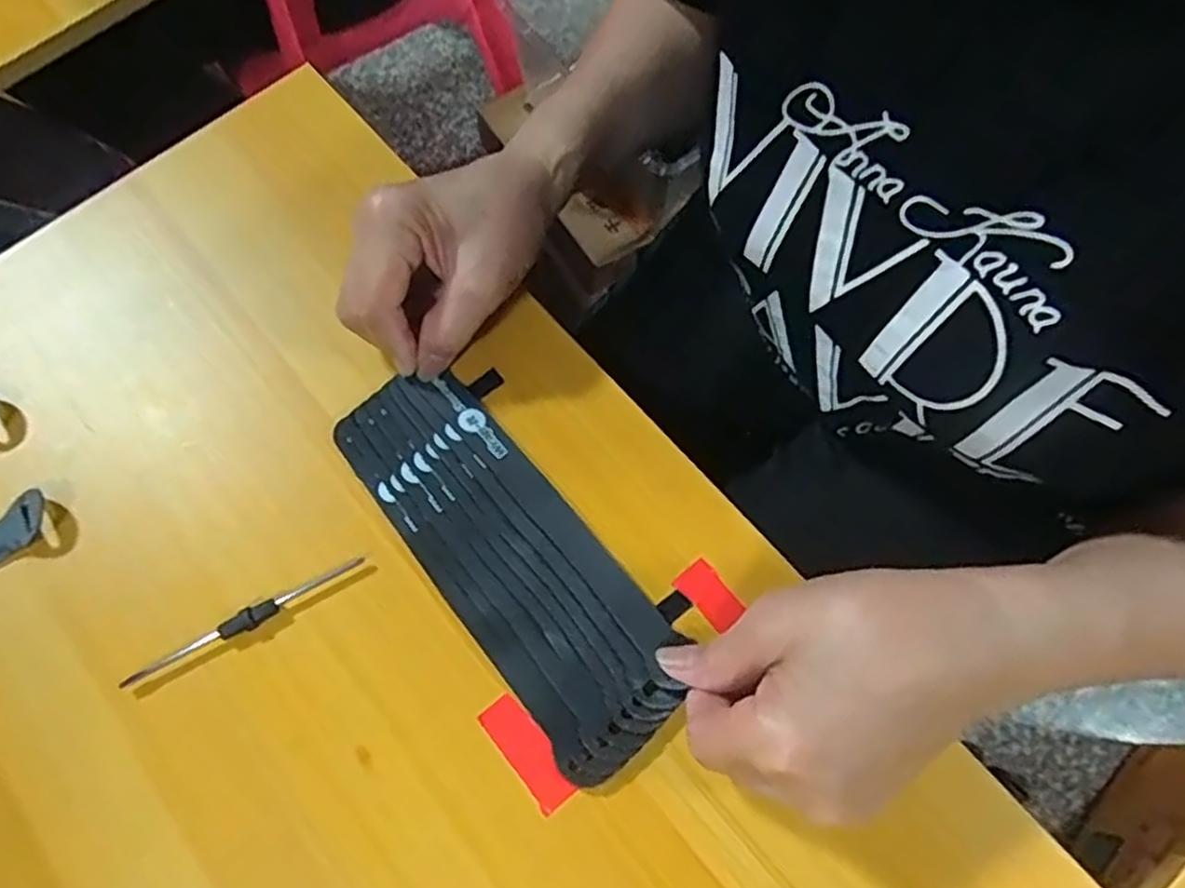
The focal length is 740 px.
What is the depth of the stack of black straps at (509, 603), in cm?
33.7
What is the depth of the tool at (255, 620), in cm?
32.8
